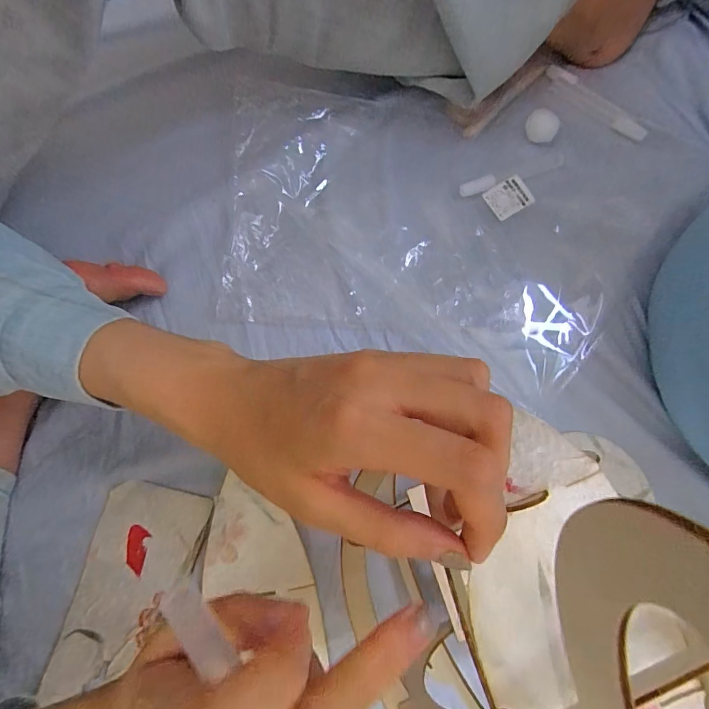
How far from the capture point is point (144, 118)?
0.388 m

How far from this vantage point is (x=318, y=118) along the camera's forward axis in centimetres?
36.8

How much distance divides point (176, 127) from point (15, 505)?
0.351 m

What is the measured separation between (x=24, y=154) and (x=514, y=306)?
1.290 feet

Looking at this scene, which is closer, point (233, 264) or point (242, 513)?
point (242, 513)

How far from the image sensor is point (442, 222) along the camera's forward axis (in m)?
0.367

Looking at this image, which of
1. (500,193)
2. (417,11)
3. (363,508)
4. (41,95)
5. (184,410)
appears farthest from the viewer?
(500,193)

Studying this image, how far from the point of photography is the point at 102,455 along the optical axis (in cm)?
33.0

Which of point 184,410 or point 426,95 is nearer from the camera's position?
point 184,410

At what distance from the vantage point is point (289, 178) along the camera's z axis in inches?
14.36

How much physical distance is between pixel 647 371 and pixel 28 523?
0.520 meters

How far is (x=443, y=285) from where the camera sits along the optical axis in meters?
0.356

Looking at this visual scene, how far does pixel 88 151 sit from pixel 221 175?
13.3 cm

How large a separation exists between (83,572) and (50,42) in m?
0.352

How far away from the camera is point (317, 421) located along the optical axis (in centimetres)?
15.4

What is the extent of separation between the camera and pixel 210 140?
14.75 inches

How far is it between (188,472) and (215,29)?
0.314m

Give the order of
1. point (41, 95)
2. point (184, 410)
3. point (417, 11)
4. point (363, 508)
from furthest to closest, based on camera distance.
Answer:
point (417, 11)
point (41, 95)
point (184, 410)
point (363, 508)

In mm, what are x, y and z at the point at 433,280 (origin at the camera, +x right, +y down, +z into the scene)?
(69, -64, 357)

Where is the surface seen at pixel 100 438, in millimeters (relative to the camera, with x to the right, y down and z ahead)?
(-205, 68, 334)

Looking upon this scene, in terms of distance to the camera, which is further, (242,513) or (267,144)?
(267,144)

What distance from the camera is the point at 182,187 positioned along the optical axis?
1.223 feet

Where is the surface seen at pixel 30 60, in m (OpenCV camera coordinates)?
(-0.191, -0.173, 0.244)
